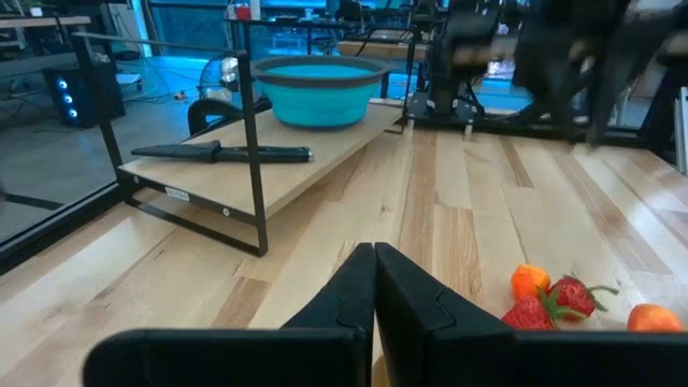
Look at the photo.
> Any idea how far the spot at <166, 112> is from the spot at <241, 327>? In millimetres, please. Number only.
3588
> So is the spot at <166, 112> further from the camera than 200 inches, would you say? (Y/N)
N
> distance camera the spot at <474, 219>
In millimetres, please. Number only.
396
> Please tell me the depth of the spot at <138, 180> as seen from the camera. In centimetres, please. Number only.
37.2
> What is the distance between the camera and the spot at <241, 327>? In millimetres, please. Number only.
260
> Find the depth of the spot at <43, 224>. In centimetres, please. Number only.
33.9
